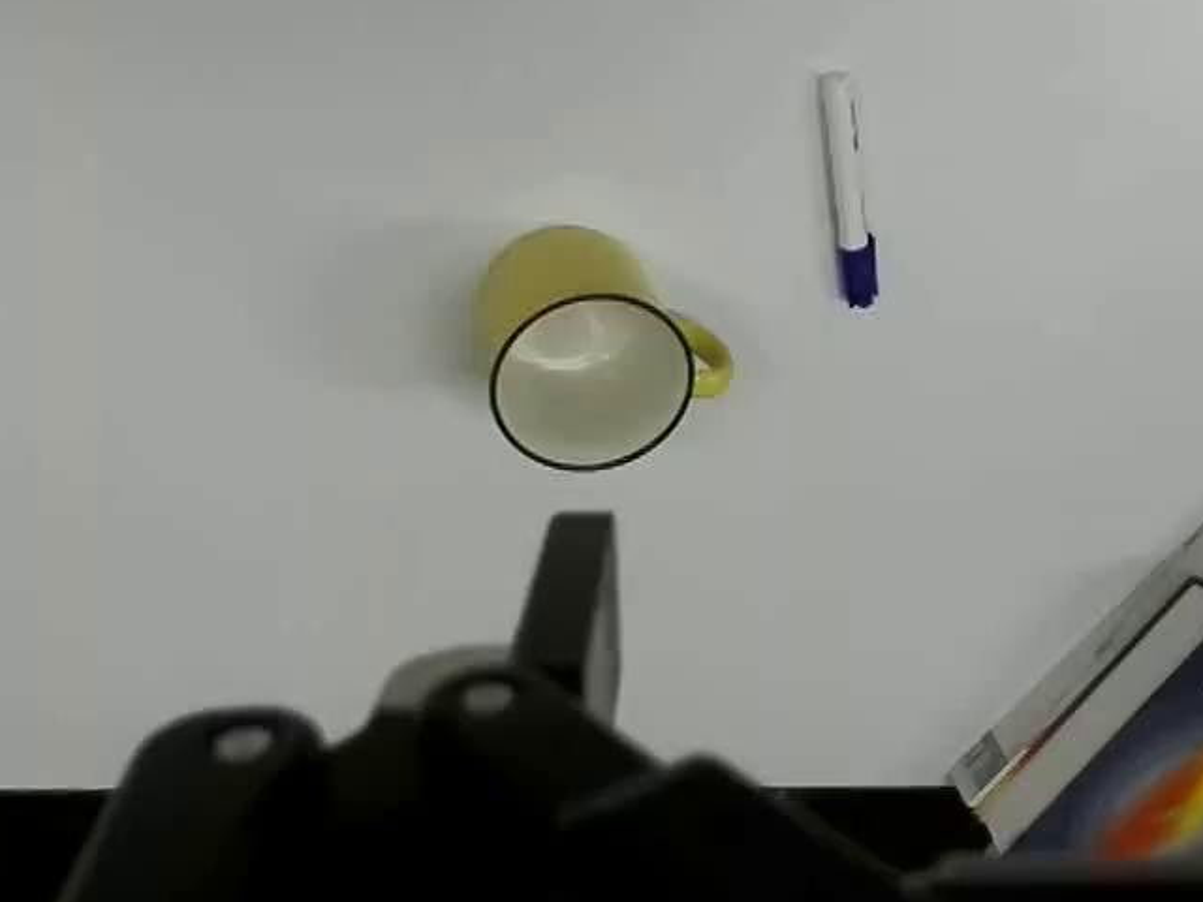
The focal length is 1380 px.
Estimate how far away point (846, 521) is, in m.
0.850
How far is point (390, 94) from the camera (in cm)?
62.9
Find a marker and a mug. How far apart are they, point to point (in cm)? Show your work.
Marker: pixel (843, 134), depth ~ 69.7 cm
Mug: pixel (600, 359), depth ~ 72.1 cm
Difference across the image ~ 16.9 cm
Depth difference = 72.1 - 69.7 = 2.4 cm
Distance = sqrt(difference across the image**2 + depth difference**2) = sqrt(16.9**2 + 2.4**2) = 17.1 cm
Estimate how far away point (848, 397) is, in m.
0.799
